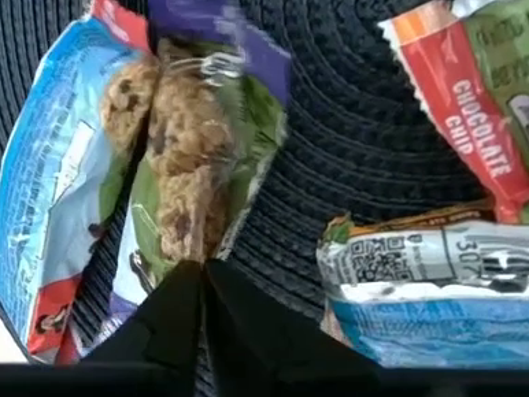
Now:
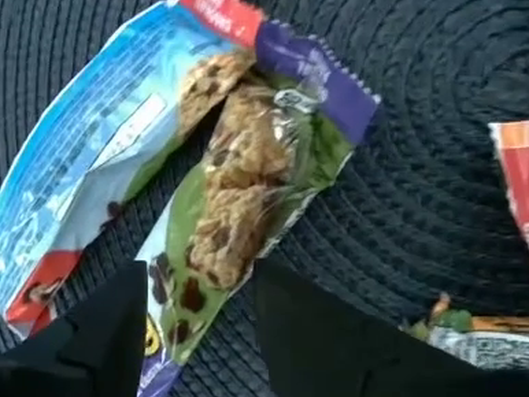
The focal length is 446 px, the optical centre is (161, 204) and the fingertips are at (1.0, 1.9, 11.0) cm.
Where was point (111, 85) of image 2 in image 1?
[45, 122]
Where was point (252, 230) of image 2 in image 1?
[207, 212]
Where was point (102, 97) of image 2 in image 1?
[40, 136]
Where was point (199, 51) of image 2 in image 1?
[108, 68]
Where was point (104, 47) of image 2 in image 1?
[33, 84]
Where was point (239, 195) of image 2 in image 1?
[188, 178]
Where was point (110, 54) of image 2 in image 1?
[39, 90]
